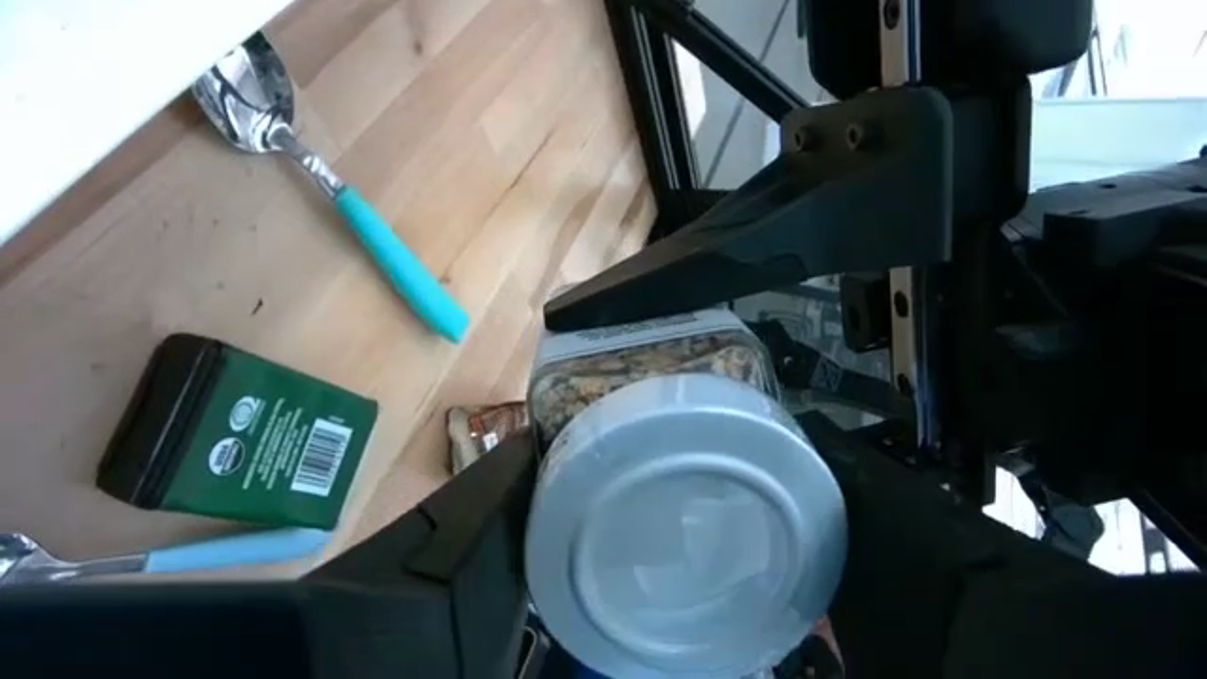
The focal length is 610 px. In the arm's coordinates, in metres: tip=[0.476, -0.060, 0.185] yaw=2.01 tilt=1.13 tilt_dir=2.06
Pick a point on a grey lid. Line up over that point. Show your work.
Grey lid: pixel (683, 538)
Where the gripper would land: (76, 328)
Offset right in the picture ≈ -0.027 m, after correcting for the viewing angle (in raw pixels, the point is right of the landing spot)
Offset up in the picture ≈ 0.003 m
Picture right, in the arm's axes = (cos(yaw), sin(yaw)) = (cos(2.01), sin(2.01)) = (-0.425, 0.905)
Picture up, in the arm's axes = (-sin(yaw), cos(yaw)) = (-0.905, -0.425)
Move = offset right × picture right + offset up × picture up = -0.027 × (-0.425, 0.905) + 0.003 × (-0.905, -0.425) = (0.009, -0.026) m
Goal = tip + move = (0.476, -0.060) + (0.009, -0.026) = (0.485, -0.086) m
Length of the move = √(0.009² + (-0.026)²) = 0.028 m
Lined up already (within 0.02 m)? 0.028 ≥ 0.02, so no
